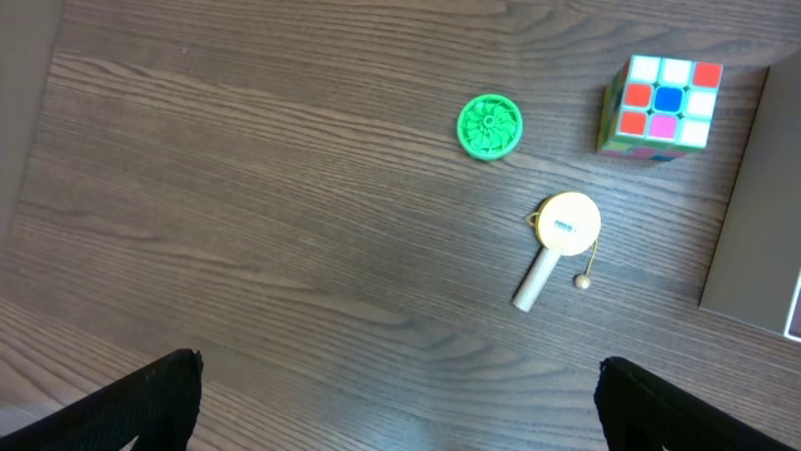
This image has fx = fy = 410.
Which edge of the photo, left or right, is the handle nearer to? right
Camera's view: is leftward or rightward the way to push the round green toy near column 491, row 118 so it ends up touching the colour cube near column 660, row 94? rightward
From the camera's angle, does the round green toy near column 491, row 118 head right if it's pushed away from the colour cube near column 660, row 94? no
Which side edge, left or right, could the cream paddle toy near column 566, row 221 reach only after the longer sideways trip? left
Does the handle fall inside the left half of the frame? no
